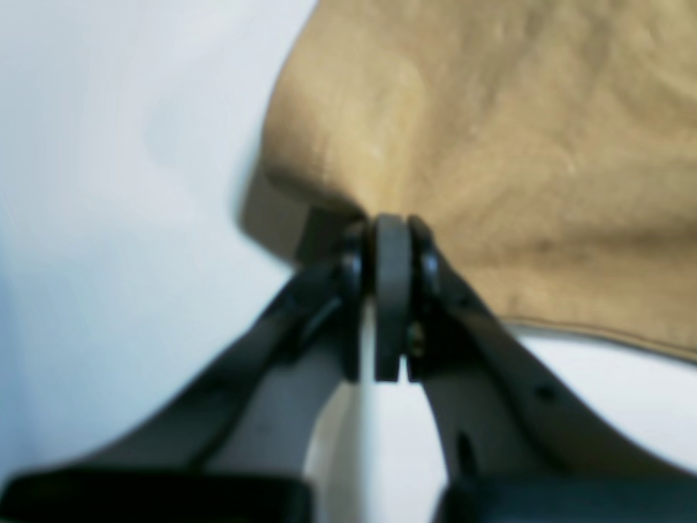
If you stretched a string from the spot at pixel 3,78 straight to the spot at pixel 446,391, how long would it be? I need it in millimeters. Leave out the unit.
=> 194
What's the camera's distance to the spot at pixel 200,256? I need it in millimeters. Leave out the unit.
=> 148
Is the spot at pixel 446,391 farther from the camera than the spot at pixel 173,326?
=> nope
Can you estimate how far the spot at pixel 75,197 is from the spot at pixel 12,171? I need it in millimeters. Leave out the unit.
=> 26
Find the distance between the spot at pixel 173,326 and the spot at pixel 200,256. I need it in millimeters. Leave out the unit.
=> 27
